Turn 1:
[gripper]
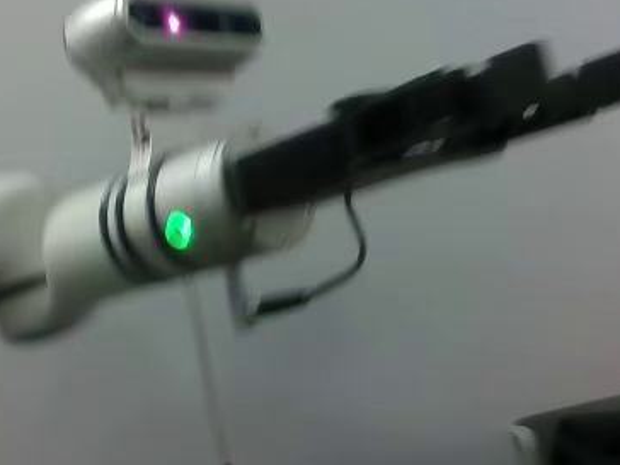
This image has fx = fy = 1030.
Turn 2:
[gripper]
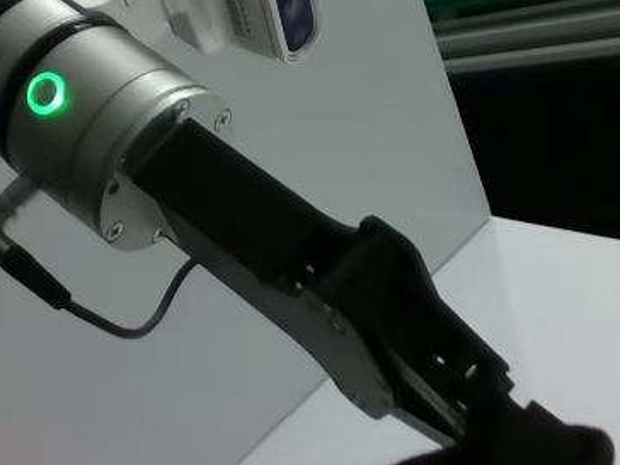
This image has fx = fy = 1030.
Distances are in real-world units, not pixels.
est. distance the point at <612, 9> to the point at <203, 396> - 1774 millimeters
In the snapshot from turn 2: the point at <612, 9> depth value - 2339 millimeters
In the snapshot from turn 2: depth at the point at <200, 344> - 861 millimeters
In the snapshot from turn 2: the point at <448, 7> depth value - 2780 millimeters
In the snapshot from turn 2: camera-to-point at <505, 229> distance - 1042 millimeters
